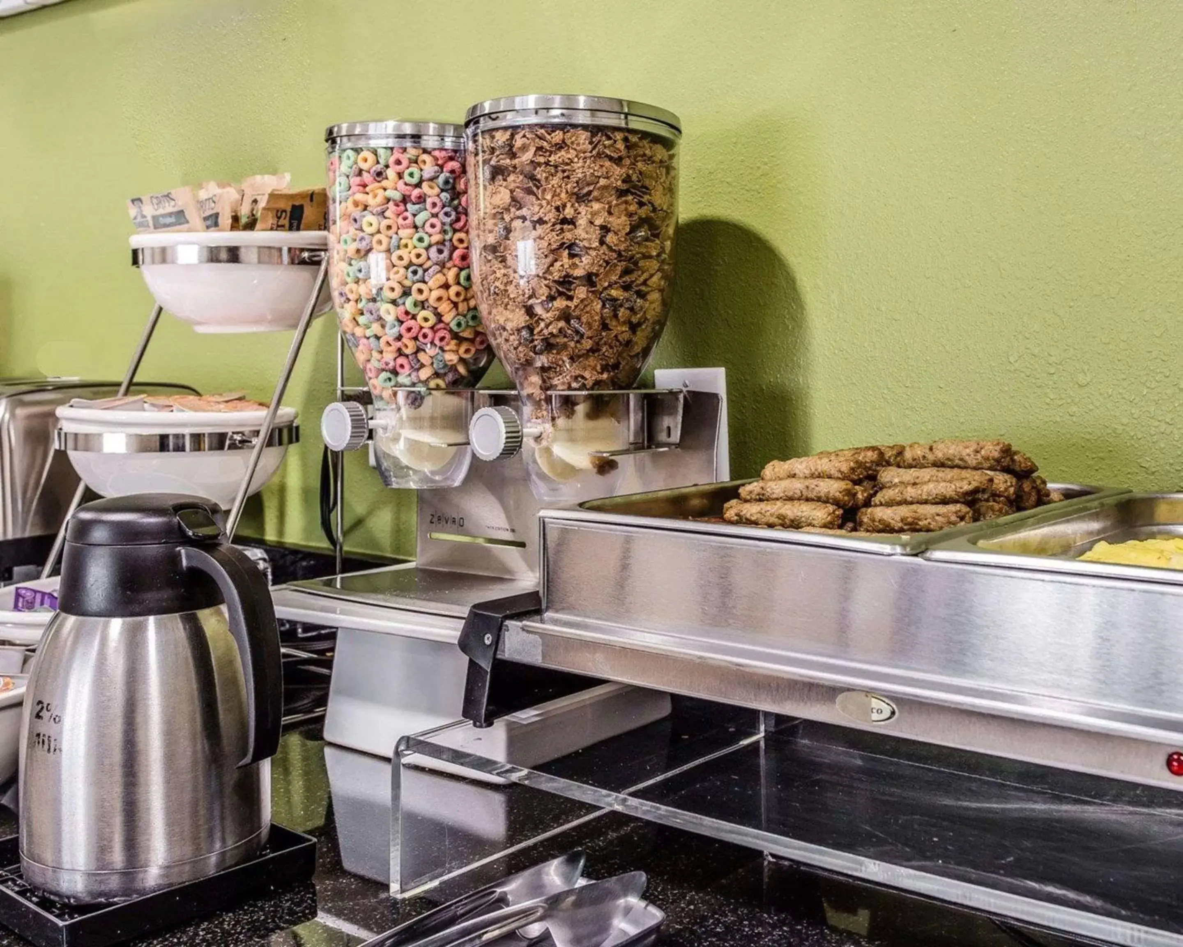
**For the clear plastic cereal canister @ (571, 237), is its width over 0.07 meters?
(1) Yes (2) No**
(1)

**Between the cereal dispenser and the stainless steel coffee carafe, which object is physically bigger?
(1) the cereal dispenser (2) the stainless steel coffee carafe**
(1)

**How far is the stainless steel coffee carafe from me, looking through this camera?
(1) 1.53 meters (2) 0.61 meters (3) 0.38 meters (4) 0.96 meters**
(4)

